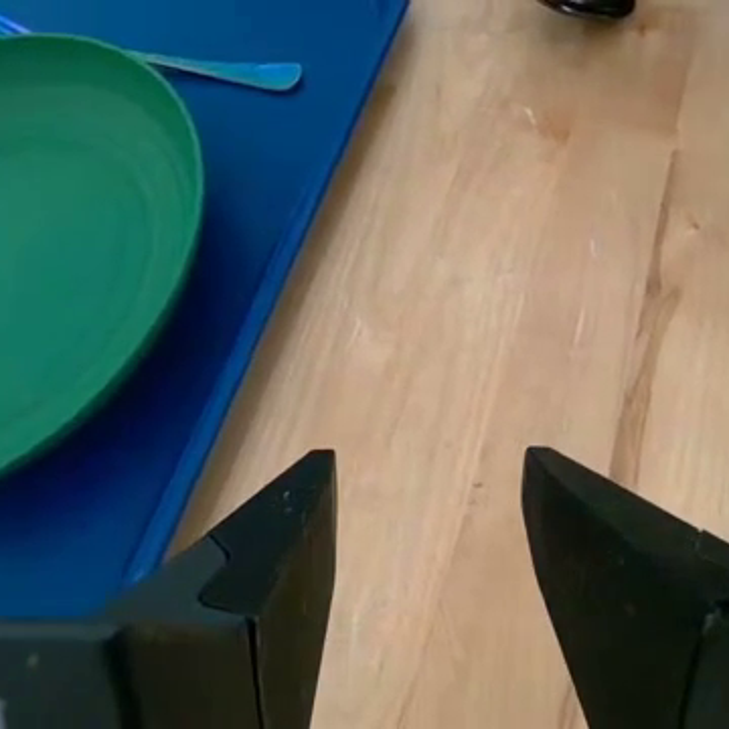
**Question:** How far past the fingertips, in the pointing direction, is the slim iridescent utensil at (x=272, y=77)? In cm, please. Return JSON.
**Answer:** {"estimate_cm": 29.8}

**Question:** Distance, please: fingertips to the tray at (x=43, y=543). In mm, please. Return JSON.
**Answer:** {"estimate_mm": 214}

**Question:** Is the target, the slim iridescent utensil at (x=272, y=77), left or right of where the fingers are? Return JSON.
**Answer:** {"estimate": "left"}

